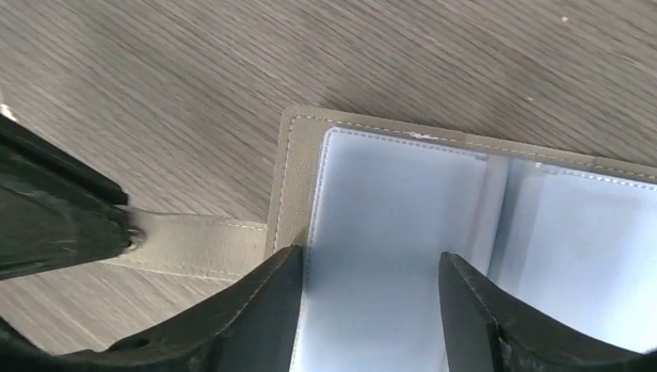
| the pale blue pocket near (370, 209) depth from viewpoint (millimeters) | 145 |
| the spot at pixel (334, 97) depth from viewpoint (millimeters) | 170 |
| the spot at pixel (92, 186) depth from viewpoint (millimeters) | 127 |
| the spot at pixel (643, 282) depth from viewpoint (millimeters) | 131 |
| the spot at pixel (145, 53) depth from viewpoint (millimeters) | 198 |
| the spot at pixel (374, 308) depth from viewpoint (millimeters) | 149 |
